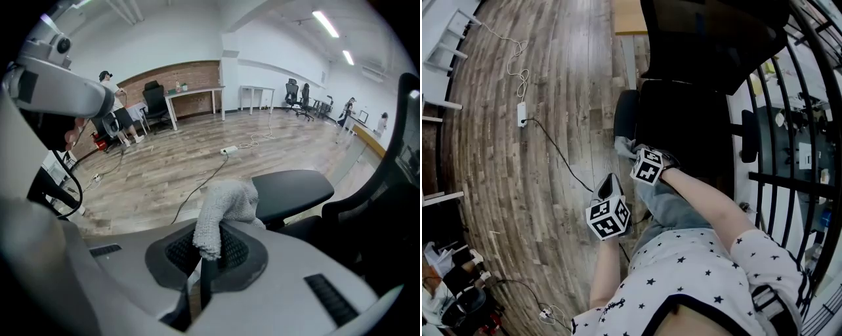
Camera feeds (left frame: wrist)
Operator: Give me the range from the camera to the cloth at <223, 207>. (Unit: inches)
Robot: About 3.8 in.
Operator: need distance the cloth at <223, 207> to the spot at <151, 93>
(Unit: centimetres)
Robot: About 277.8 cm.
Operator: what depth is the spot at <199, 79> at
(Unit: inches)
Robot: About 76.6 in.
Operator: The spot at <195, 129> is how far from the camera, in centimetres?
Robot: About 191.2 cm.
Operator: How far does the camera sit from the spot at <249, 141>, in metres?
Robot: About 1.439 m.
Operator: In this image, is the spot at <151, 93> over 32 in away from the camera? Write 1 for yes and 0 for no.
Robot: 1
